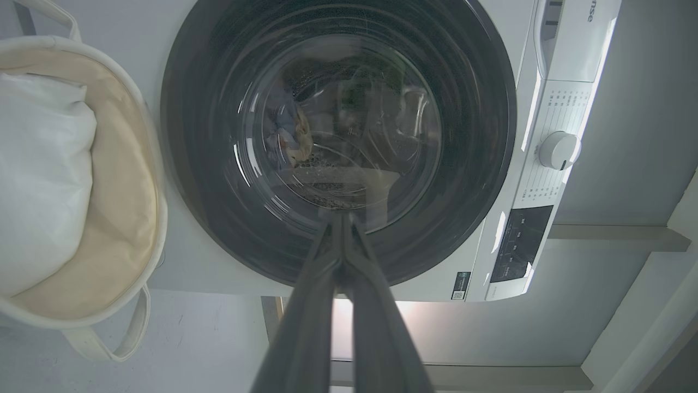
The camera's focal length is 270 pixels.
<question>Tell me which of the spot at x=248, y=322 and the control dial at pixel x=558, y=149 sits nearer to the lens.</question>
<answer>the control dial at pixel x=558, y=149</answer>
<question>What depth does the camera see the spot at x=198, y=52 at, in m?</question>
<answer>0.336 m</answer>
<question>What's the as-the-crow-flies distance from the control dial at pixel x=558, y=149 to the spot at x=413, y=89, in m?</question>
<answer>0.255 m</answer>
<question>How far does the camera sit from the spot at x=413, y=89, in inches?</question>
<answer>15.4 in</answer>
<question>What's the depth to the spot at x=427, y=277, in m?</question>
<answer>0.498 m</answer>
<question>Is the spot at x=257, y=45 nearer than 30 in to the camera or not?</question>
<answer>yes</answer>
